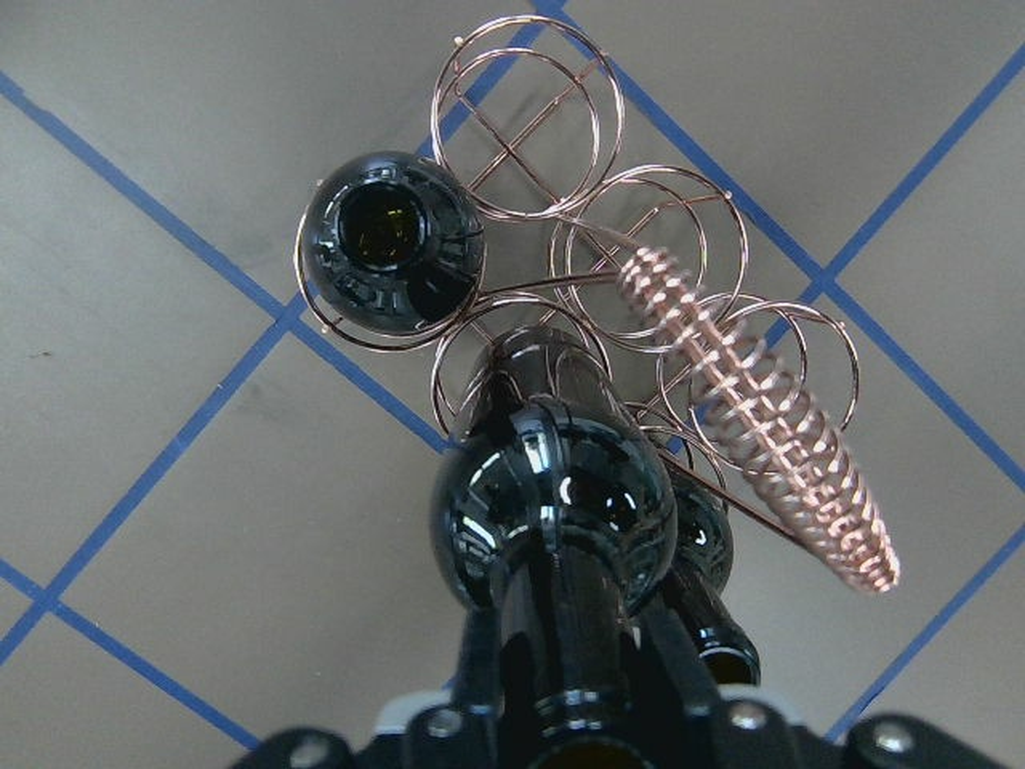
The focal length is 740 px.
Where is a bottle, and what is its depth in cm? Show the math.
Position in the image: (414, 207)
Opposite edges: (341, 166), (444, 321)
Size in the image = sqrt((444 - 341)**2 + (321 - 166)**2) = 186 px
True size ~ 7.1 cm
Depth = focal length * true size / size in the image = 740 * 7.1 / 186 = 28.2 cm
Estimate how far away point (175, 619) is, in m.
0.480
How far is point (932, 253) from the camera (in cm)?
47.5
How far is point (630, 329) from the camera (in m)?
0.469
